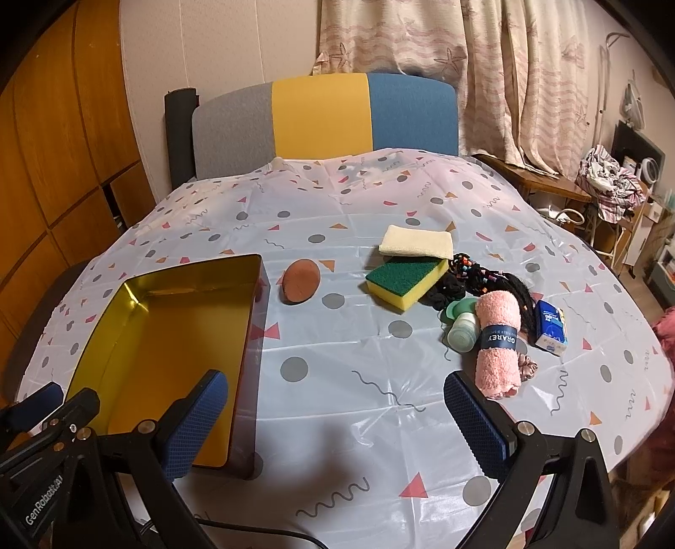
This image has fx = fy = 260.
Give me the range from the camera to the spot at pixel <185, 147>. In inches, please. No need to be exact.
36in
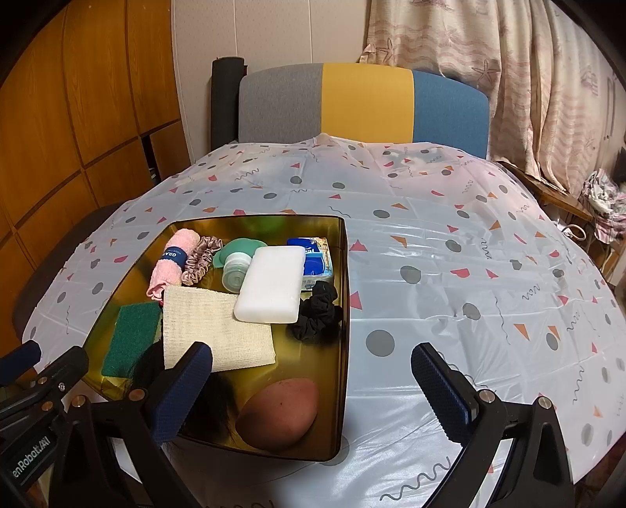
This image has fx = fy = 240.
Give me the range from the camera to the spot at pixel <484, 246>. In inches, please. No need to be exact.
14in
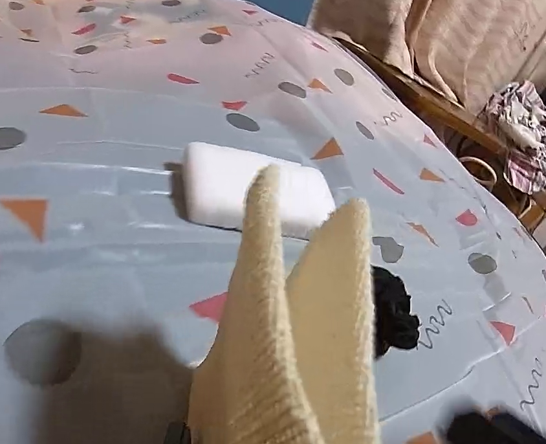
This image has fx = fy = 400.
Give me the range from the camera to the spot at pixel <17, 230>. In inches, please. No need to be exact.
6in
